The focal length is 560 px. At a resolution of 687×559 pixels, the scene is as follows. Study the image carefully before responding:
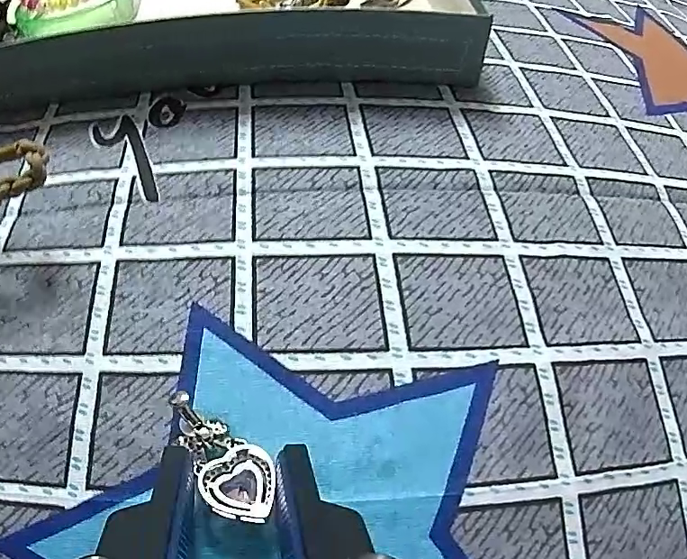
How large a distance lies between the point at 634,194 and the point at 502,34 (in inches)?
4.79

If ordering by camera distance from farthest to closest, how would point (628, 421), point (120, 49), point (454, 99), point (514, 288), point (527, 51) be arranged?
point (527, 51)
point (454, 99)
point (120, 49)
point (514, 288)
point (628, 421)

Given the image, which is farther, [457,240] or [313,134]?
[313,134]

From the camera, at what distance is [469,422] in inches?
5.64

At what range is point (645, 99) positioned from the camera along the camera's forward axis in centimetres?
25.3

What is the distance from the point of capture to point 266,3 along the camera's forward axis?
26.3 cm

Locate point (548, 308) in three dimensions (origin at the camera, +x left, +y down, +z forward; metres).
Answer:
(-0.066, 0.008, 0.168)

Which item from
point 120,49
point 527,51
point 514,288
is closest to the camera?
point 514,288

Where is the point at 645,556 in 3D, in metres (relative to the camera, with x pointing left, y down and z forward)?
(-0.088, 0.071, 0.123)

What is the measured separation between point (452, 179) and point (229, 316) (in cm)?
9.5

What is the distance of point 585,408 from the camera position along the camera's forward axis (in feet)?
0.486

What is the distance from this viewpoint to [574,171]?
20.8 centimetres

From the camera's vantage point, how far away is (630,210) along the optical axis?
19.8 cm

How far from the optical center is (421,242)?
178 mm

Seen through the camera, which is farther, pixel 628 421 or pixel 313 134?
pixel 313 134

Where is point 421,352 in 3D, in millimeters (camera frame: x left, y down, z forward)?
(-22, 20, 155)

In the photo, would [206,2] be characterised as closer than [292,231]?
No

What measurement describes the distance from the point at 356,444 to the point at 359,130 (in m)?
0.124

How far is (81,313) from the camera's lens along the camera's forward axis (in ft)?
0.502

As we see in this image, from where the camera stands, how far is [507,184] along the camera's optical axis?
7.82 inches

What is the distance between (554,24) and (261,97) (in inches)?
7.62

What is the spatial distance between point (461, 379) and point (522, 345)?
0.023 m

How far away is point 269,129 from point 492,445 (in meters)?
0.140
